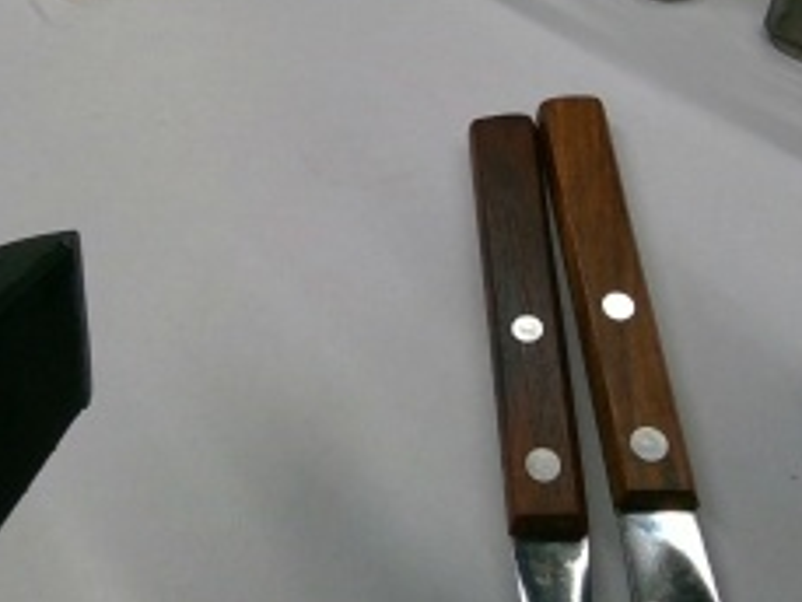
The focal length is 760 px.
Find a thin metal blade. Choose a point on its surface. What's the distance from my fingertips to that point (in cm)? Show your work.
Where the fingertips would meet: at (434, 244), depth ≈ 11.2 cm
Thin metal blade: at (667, 575), depth ≈ 11.7 cm
Forward = object depth − fingertip depth = 11.7 − 11.2 = 0.5 cm
Right of the fingertips ≈ 3.7 cm
Down from the fingertips ≈ 5.2 cm
Total distance = √(forward² + right² + down²) = √(0.5² + 3.7² + 5.2²) = 6.4 cm
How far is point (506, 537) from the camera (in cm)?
12.9
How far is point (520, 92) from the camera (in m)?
0.201
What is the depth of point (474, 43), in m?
0.217
